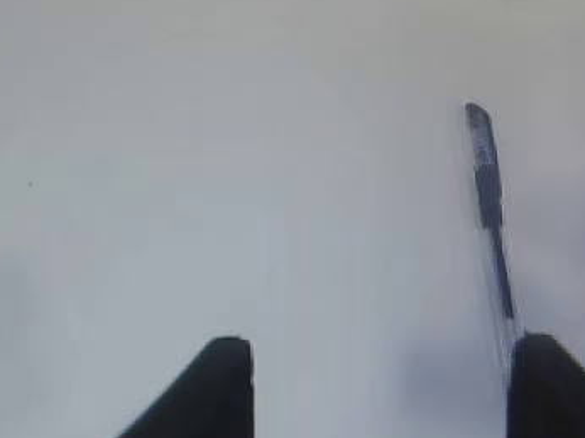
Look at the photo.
Can you confirm the jaws are lined up with the pen at (486,197) to within 50mm? (Y/N)

N

gripper pushed 100mm where it points... still short of the pen at (486,197)? (Y/N)

Y

